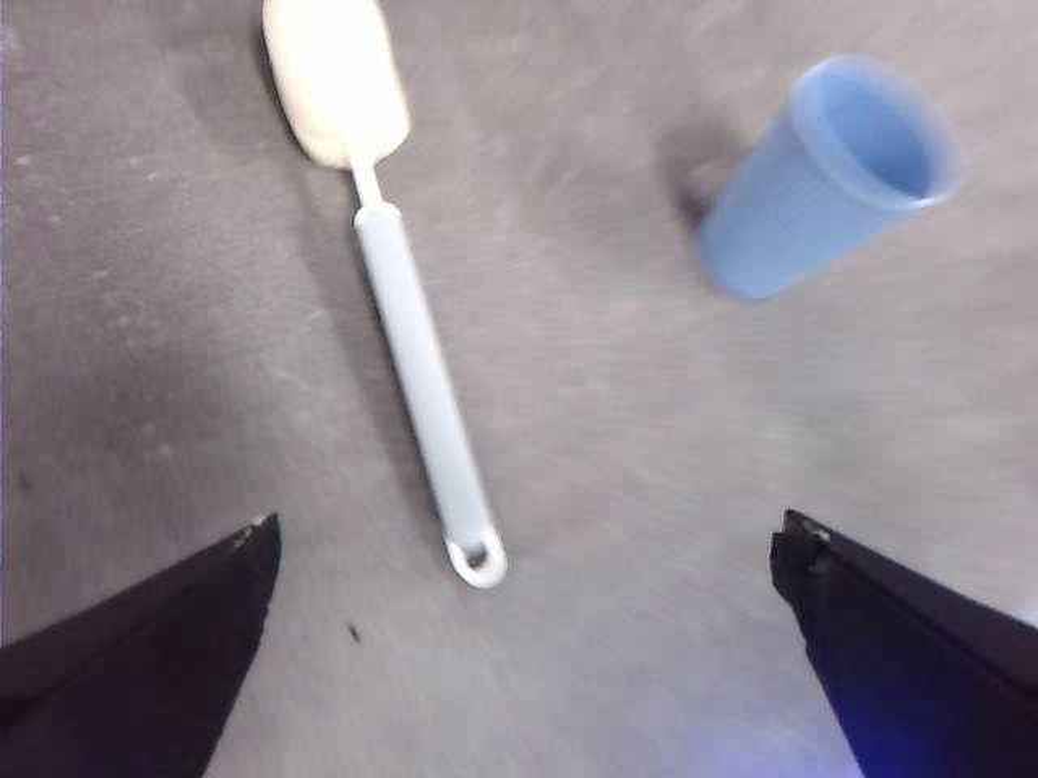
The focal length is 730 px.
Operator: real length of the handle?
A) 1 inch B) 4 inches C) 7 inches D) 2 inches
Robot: C
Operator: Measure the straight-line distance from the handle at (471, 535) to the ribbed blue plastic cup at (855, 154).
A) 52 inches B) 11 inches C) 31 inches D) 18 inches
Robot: B
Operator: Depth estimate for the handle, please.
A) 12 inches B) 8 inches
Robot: A
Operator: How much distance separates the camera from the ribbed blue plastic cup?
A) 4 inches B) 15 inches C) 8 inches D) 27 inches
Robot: B
